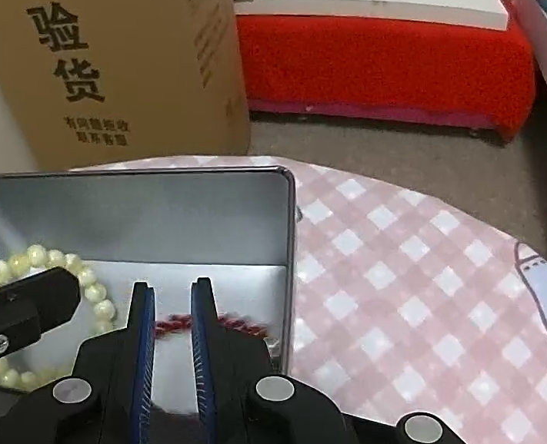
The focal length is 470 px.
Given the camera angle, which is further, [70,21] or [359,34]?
[359,34]

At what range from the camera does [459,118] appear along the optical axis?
1198mm

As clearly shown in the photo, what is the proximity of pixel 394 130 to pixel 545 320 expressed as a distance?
1.18 m

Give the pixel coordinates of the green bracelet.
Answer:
(52,263)

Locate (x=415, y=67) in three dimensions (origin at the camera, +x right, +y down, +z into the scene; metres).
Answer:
(0.364, -0.367, 1.102)

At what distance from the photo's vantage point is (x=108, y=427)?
0.232 ft

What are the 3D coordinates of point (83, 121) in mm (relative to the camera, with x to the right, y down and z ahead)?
(-389, -208, 912)

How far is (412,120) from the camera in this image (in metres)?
1.23

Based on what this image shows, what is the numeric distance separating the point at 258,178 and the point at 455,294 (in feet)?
0.37

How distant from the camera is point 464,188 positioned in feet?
3.86

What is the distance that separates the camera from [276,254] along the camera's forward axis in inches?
8.62

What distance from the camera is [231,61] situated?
1026 mm

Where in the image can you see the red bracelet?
(175, 325)

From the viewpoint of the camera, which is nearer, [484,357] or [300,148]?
[484,357]

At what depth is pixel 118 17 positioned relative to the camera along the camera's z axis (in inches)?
27.73

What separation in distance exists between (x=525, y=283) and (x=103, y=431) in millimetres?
211

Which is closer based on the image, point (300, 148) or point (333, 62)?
point (333, 62)

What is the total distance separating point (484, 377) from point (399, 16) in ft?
3.44

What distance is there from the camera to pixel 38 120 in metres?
0.94
